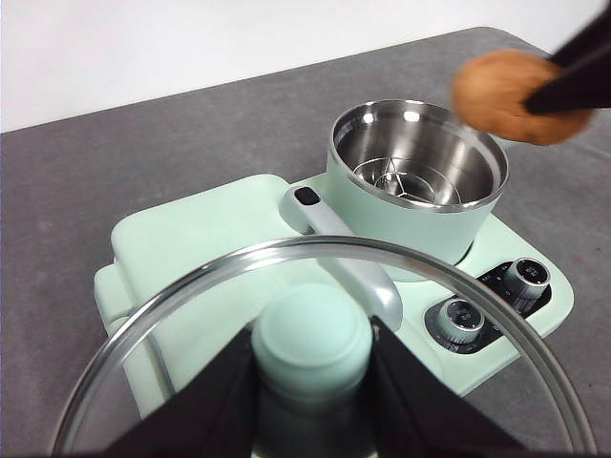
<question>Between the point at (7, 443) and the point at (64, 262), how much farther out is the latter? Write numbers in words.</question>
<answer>twelve centimetres</answer>
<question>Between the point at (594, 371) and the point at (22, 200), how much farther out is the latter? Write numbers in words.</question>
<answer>eight centimetres</answer>
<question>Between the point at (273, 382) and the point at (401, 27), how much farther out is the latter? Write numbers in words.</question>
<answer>seventy-five centimetres</answer>
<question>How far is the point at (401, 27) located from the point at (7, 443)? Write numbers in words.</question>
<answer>eighty-seven centimetres</answer>
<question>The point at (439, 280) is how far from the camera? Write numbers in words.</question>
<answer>eighteen centimetres</answer>
